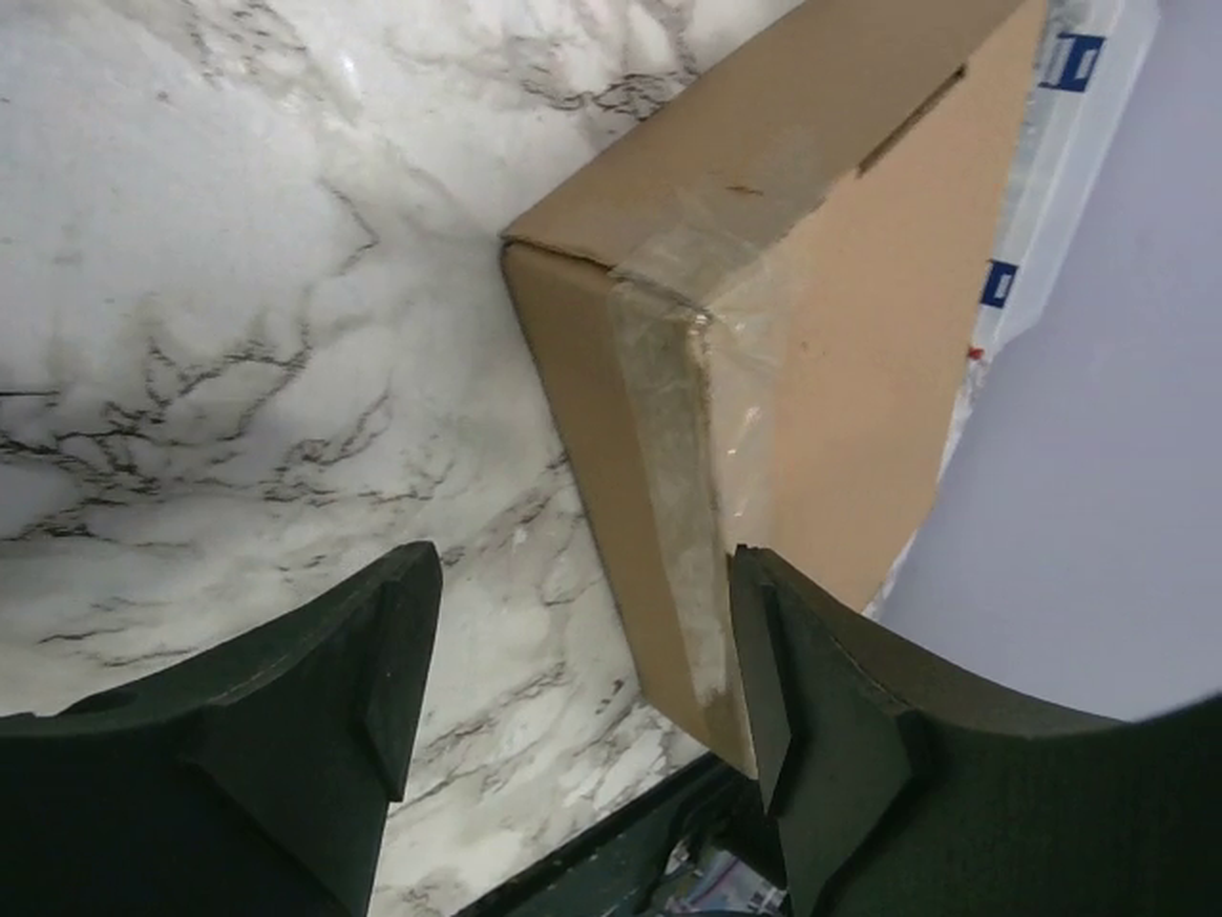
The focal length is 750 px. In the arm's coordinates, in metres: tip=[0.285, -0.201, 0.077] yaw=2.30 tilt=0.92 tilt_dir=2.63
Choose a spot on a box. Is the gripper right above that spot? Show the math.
Box: pixel (745, 291)
Spot straight below the gripper: (389, 454)
Gap right in the image ≈ 0.049 m
Gap up in the image ≈ 0.042 m
Image right, in the arm's axes = (cos(yaw), sin(yaw)) = (cos(2.30), sin(2.30)) = (-0.666, 0.746)
Image up, in the arm's axes = (-sin(yaw), cos(yaw)) = (-0.746, -0.666)
Move = gap right · image right + gap up · image up = 0.049 · (-0.666, 0.746) + 0.042 · (-0.746, -0.666) = (-0.064, 0.009) m
Goal = tip + move = (0.285, -0.201) + (-0.064, 0.009) = (0.221, -0.192) m
Distance to move = √((-0.064)² + 0.009²) = 0.065 m
Lined up (within 0.02 m)? 0.065 ≥ 0.02, so no
